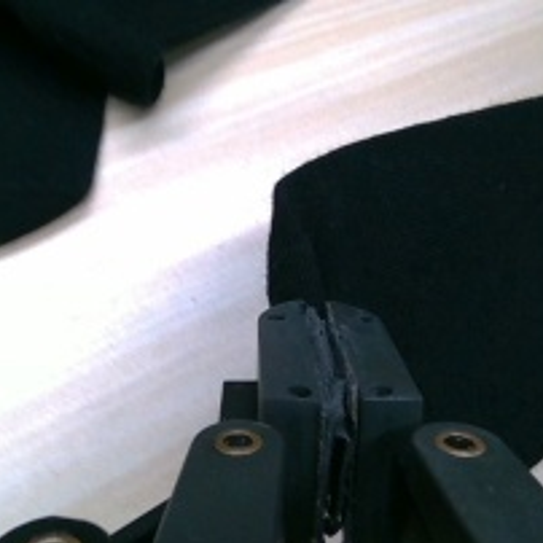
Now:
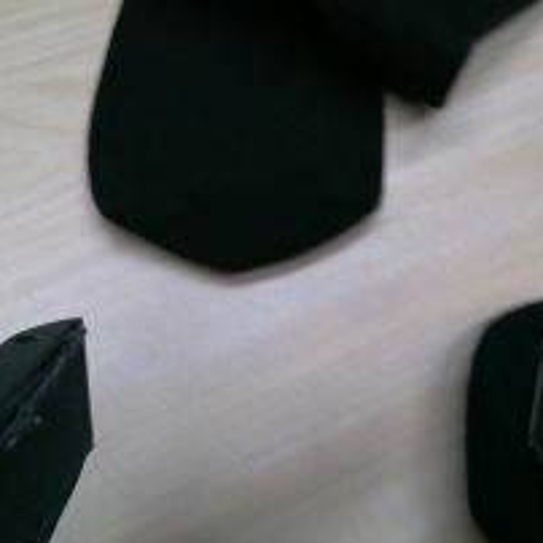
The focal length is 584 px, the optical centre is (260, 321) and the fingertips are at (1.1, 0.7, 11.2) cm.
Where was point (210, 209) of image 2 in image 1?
out of view
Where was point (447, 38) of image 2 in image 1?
[136, 43]
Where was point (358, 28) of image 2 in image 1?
[56, 36]
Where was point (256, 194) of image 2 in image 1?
out of view
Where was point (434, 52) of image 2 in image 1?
[126, 56]
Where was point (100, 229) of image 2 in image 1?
out of view
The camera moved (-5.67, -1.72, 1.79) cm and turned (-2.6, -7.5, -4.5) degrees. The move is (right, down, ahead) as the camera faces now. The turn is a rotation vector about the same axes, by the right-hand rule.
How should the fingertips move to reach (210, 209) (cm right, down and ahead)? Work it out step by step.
In image 1: out of view, so can't triangulate
Estimated depth ≈ 14.9 cm
Right of the camera = (x - centre x) * depth / focal length = (210 - 260) * 14.9 / 584 = -1.3 cm
Down from the camera = (y - centre y) * depth / focal length = (209 - 321) * 14.9 / 584 = -2.9 cm
From the fingertips = (right, down, depth) - fingertips = (-1.3, -2.9, 14.9) - (1.1, 0.7, 11.2) = (-2.4, -3.6, 3.7) cm
Between the fingers? no
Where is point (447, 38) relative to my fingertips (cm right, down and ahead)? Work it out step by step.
In image 1: (136, 43)
Lens distortion: small
With the camera's turn undone = (136, 43) rotated by (2.6, 7.5, 4.5) degrees = (235, 9)
Shift in x = 235 - 447 = -212 px
Pixels from centre = 235 - 260 = -25 px
Depth = (focal length * move right - pixels from centre * move ahead) / shift = (584 * (-5.67) - (-25) * 1.79) / (-212) = (-3311.28 - (-44.75)) / (-212) = -3266.53 / (-212) = 15.4 cm
Right of the camera = (x - centre x) * depth / focal length = (447 - 260) * 15.4 / 584 = 4.9 cm
Down from the camera = (y - centre y) * depth / focal length = (38 - 321) * 15.4 / 584 = -7.5 cm
From the fingertips = (right, down, depth) - fingertips = (4.9, -7.5, 15.4) - (1.1, 0.7, 11.2) = (3.8, -8.2, 4.2) cm
Between the fingers? no
